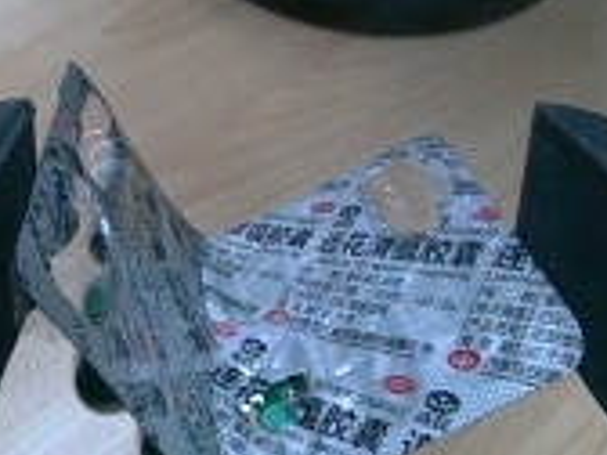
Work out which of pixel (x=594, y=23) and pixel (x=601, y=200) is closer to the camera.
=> Pixel (x=601, y=200)
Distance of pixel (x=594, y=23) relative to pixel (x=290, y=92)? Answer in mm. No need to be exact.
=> About 119 millimeters
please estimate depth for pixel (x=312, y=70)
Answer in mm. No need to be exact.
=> About 266 millimeters
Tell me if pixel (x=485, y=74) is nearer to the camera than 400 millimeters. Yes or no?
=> Yes
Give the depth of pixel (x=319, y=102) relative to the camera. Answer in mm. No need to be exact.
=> About 260 millimeters
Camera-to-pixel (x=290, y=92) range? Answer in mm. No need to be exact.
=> About 261 millimeters
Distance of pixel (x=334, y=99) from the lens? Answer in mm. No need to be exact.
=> About 262 millimeters
